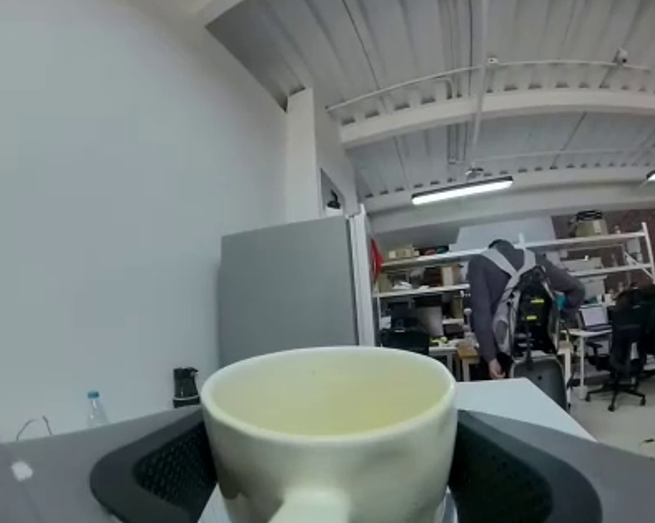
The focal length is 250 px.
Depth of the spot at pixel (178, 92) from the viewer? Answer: 926 millimetres.
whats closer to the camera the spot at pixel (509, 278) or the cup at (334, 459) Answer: The cup at (334, 459).
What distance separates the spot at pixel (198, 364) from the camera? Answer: 807 millimetres.
